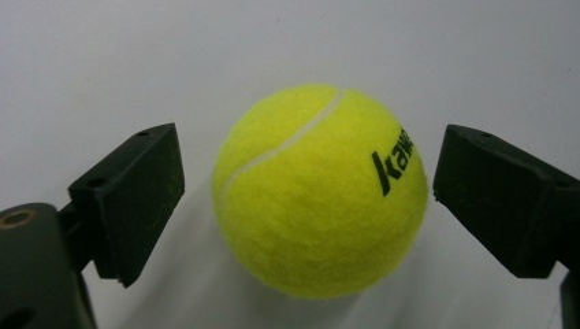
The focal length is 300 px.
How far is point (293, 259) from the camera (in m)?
0.071
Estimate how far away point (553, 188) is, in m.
0.061
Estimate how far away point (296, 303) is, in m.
0.116
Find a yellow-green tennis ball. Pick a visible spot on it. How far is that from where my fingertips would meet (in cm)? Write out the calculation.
Where the fingertips would meet: pixel (302, 151), depth: about 10.8 cm
Yellow-green tennis ball: pixel (320, 181), depth: about 6.7 cm
Forward = object depth - fingertip depth = 6.7 - 10.8 = -4.1 cm
Right of the fingertips: about 0.2 cm
Down from the fingertips: about 0.8 cm
Straight-line distance = sqrt(forward^2 + right^2 + down^2) = sqrt((-4.1)^2 + 0.2^2 + 0.8^2) = 4.2 cm
